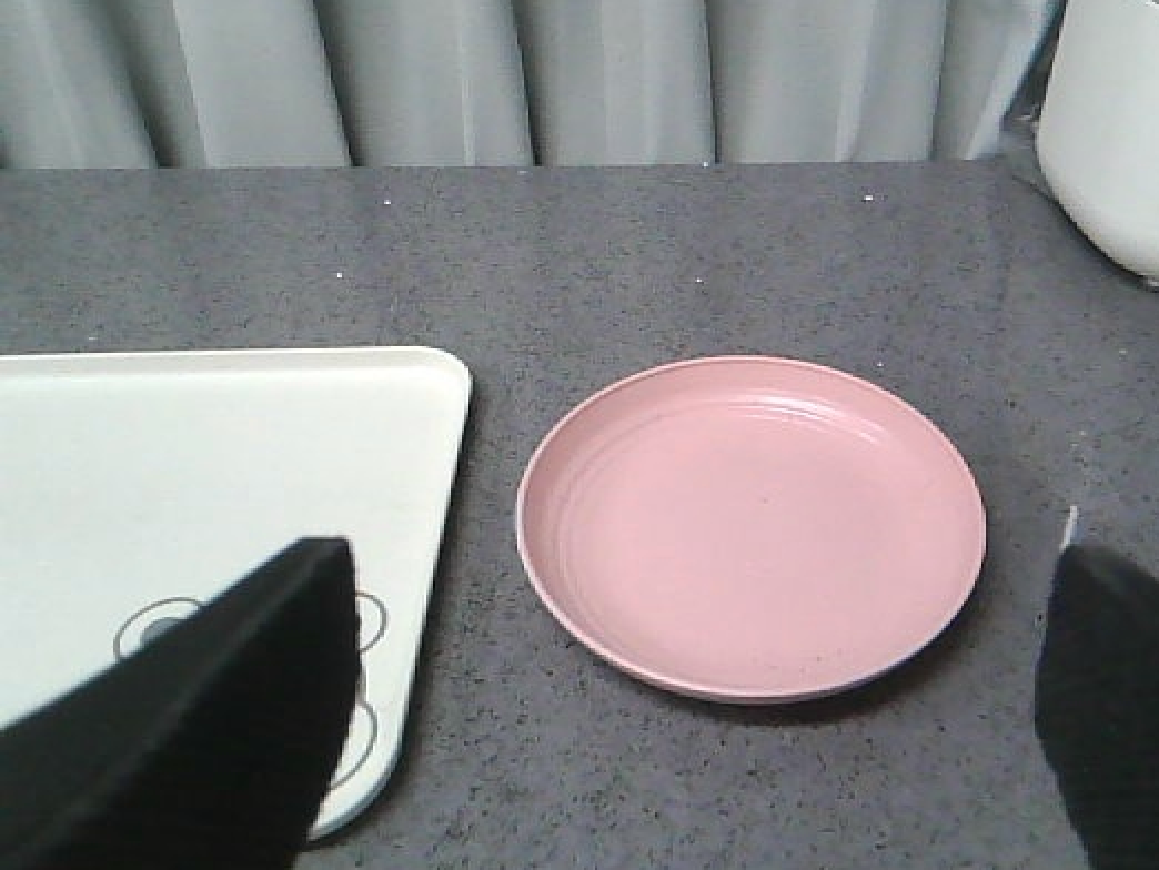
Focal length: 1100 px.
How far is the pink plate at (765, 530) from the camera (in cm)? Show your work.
True size ≈ 19.5 cm
Edges: (518, 530), (984, 530)
Size in pixels = 984 - 518 = 466 px
Depth = focal length × true size / size in pixels = 1100 × 19.5 / 466 = 46.0 cm
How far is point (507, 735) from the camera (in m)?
0.412
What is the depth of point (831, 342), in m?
0.611
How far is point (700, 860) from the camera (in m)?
0.375
